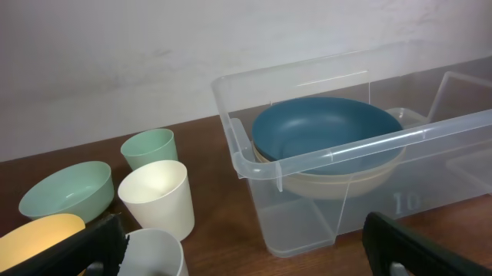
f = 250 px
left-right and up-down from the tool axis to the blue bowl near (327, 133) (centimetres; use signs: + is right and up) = [13, -10]
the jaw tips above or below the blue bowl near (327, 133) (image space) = below
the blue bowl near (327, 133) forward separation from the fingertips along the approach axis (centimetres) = 31
